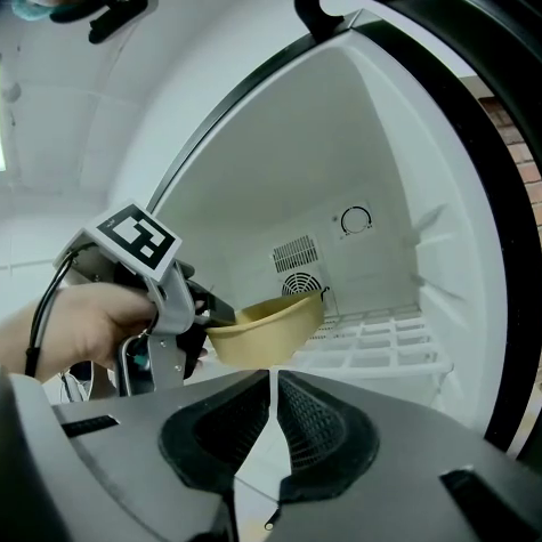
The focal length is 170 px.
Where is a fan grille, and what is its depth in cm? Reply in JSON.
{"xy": [299, 283], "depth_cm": 31.5}
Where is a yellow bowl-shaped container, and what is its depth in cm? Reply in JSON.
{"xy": [268, 331], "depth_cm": 16.4}
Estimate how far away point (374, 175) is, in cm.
18.1
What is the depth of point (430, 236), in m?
0.080
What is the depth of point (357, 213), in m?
0.238
